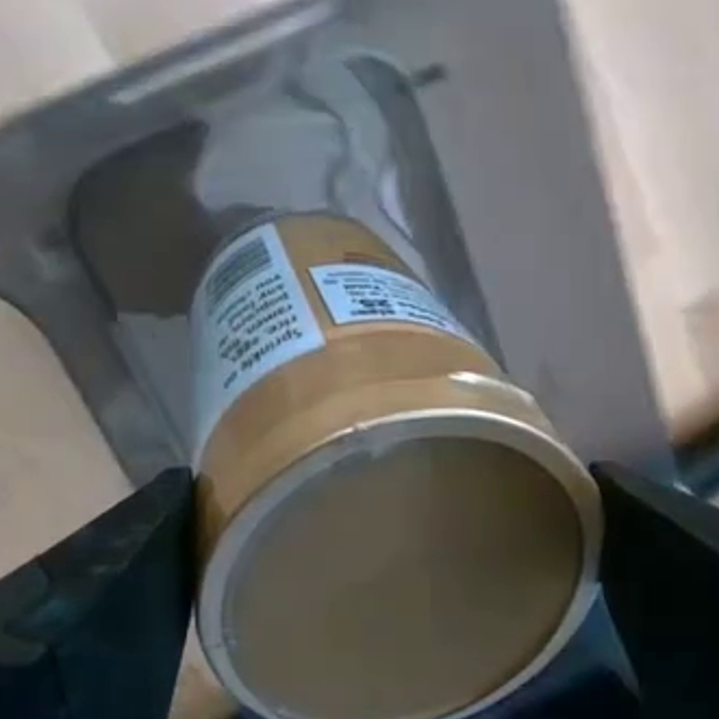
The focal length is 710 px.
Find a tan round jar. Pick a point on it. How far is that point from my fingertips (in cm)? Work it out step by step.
Where the fingertips would meet: pixel (392, 507), depth ≈ 10.9 cm
Tan round jar: pixel (400, 509), depth ≈ 9.2 cm
Ahead = object depth - fingertip depth = 9.2 - 10.9 = -1.7 cm
Right of the fingertips ≈ -0.1 cm
Down from the fingertips ≈ -0.3 cm
Distance = √(ahead² + right² + down²) = √((-1.7)² + (-0.1)² + (-0.3)²) = 1.7 cm
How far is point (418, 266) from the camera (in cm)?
24.4
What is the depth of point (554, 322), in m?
0.261
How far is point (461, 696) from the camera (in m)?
0.106
